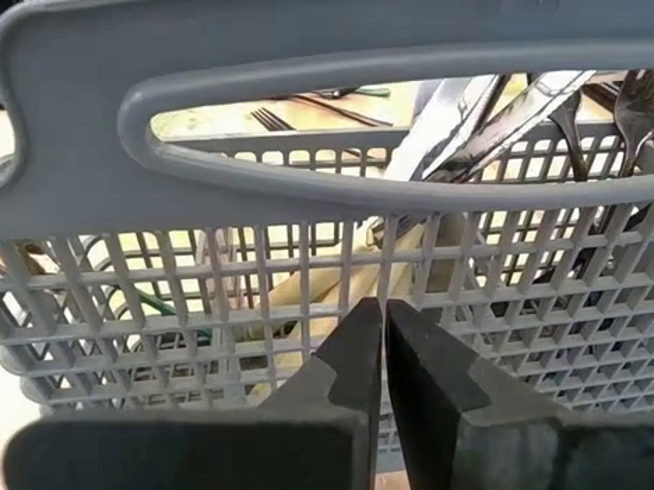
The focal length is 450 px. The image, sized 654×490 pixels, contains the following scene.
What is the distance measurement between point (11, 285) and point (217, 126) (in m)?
0.392

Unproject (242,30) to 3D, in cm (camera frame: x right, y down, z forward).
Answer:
(-1.5, -3.7, 7.8)

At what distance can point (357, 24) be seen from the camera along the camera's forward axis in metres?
0.080

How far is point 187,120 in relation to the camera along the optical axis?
483mm

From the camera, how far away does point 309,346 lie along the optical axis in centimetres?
14.0

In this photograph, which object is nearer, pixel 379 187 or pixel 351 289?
pixel 379 187

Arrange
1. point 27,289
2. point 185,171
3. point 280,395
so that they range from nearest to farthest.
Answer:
point 280,395 < point 185,171 < point 27,289

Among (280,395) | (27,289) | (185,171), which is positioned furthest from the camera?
(27,289)

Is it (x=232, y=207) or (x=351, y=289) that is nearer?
(x=232, y=207)

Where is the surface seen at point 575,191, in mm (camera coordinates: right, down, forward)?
(61, -13, 109)

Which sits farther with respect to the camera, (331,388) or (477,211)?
(477,211)

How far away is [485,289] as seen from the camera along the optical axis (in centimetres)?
13.9

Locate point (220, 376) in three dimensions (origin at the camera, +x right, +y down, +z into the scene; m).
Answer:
(-0.034, 0.043, 0.149)

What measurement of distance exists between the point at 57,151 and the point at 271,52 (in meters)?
0.045

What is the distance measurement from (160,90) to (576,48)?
0.080 meters

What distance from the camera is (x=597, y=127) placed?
0.676 feet

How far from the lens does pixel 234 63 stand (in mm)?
82

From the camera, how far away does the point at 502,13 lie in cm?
8.2

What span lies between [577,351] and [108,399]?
0.545 feet

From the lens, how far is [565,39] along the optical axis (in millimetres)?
87

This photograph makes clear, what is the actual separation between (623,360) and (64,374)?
0.644 feet

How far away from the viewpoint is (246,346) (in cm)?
13.9

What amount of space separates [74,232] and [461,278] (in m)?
0.100
